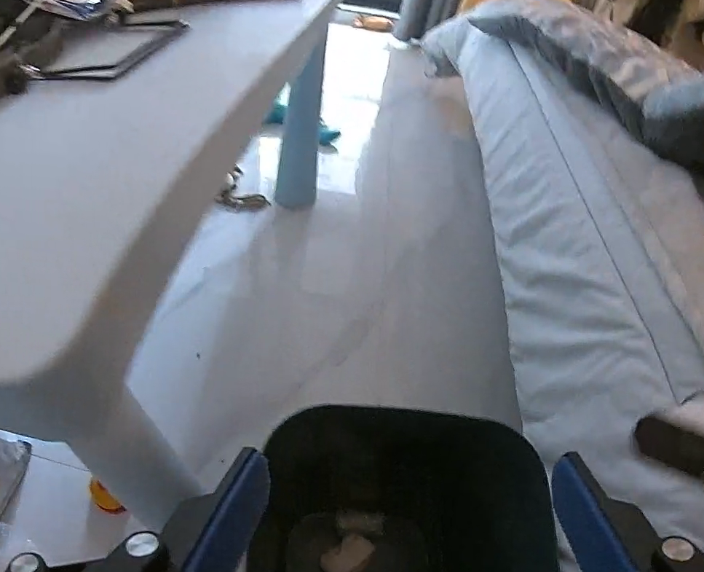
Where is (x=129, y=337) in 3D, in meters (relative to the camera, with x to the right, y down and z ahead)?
(-0.094, 0.019, 0.171)

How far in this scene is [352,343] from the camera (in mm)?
706

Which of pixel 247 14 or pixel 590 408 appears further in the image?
pixel 247 14

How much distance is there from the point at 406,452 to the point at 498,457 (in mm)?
85

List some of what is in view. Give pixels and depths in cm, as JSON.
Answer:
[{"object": "dark blue trash bin", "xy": [404, 440], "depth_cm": 35.5}, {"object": "light blue low table", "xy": [48, 233], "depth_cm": 16.5}, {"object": "bed", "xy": [629, 294], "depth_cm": 31.9}]

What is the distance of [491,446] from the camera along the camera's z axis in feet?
1.095

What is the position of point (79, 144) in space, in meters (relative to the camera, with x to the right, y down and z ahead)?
(-0.155, -0.083, 0.211)

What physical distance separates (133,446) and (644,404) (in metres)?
0.338

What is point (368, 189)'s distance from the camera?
97.7cm

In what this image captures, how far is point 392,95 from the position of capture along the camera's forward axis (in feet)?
4.396

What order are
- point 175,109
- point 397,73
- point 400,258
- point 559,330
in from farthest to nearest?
point 397,73 → point 400,258 → point 559,330 → point 175,109

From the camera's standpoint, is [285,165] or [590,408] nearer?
[590,408]

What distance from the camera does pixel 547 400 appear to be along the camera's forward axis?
0.389 metres

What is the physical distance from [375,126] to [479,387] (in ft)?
2.600

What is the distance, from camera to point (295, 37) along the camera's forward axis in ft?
1.175

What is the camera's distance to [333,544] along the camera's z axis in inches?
18.74

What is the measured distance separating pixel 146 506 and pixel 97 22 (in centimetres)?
43.4

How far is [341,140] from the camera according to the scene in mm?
1102
